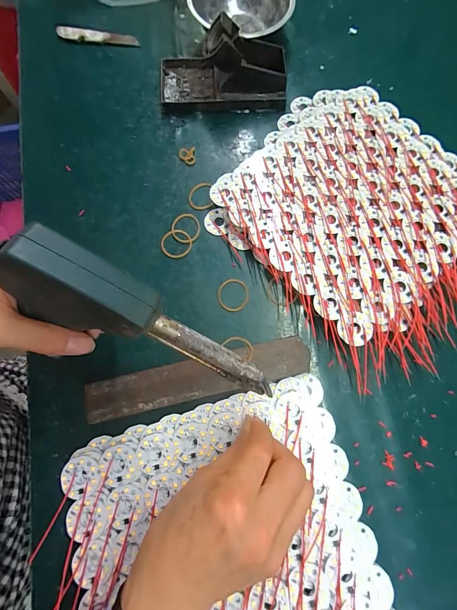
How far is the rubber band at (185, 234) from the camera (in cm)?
32.0
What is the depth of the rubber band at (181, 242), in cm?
31.6
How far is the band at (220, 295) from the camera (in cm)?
30.3
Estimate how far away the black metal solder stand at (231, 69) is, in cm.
34.4
